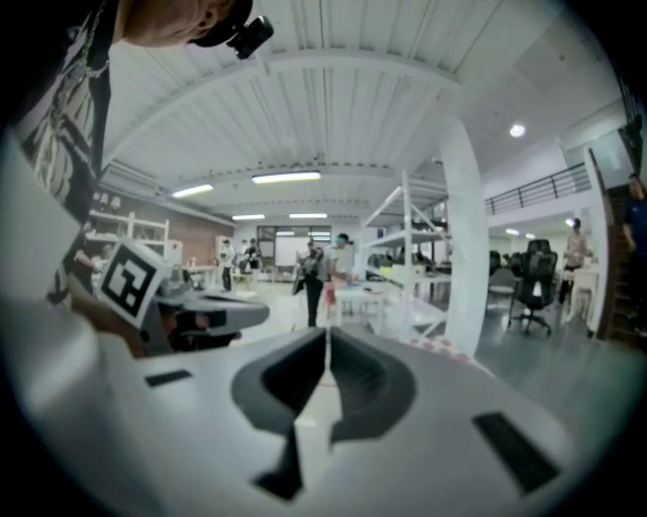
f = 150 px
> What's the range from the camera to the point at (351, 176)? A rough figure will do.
8ft
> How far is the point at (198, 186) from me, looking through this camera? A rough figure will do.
8ft
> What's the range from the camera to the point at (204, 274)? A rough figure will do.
14ft
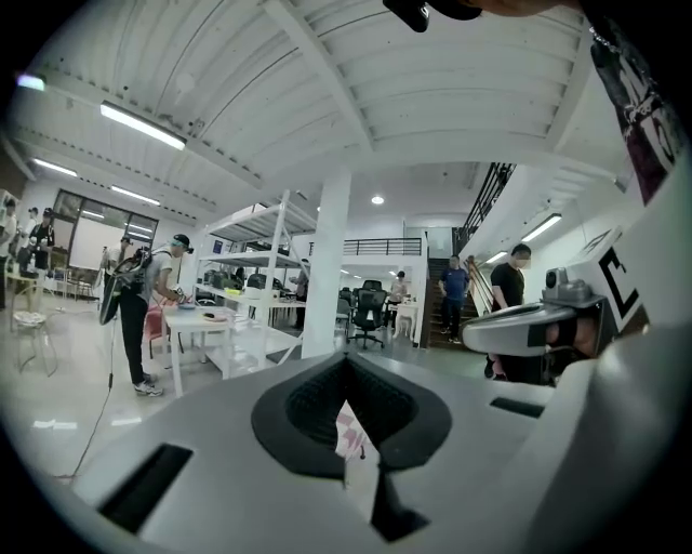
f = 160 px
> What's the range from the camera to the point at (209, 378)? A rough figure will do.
4ft
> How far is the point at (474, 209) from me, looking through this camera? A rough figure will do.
12ft
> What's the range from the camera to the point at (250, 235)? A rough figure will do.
7ft
